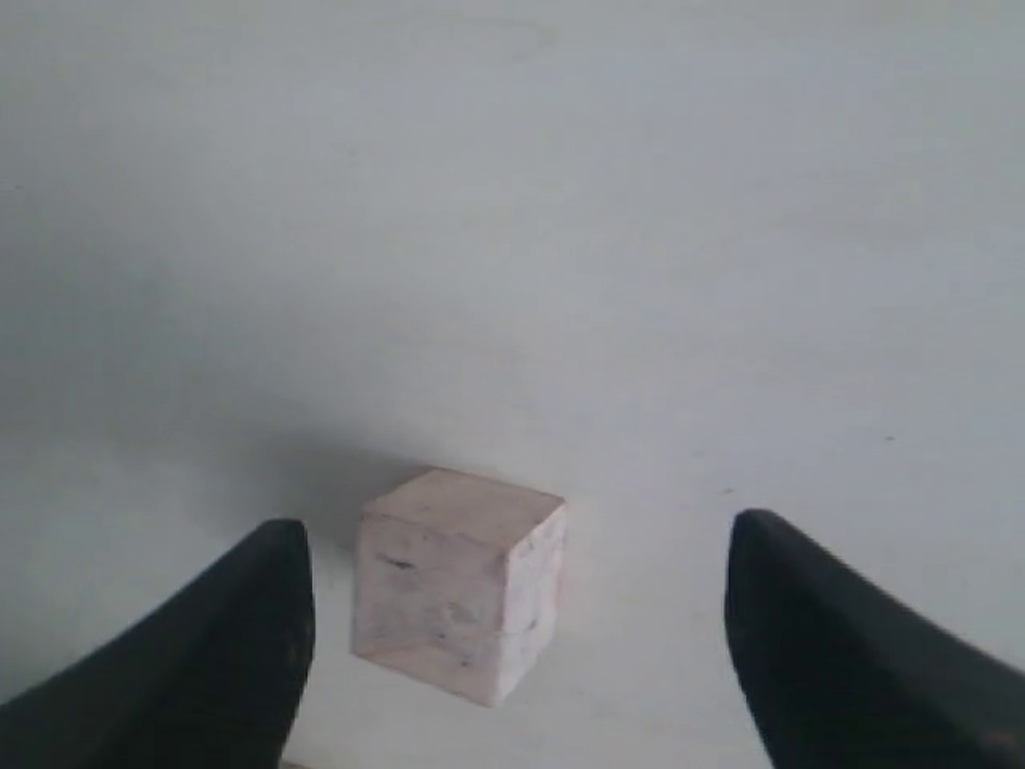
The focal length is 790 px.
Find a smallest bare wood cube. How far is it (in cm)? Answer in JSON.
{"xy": [460, 551], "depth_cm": 17.5}
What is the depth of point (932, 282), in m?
0.163
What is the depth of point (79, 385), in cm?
27.8
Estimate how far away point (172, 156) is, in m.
0.245
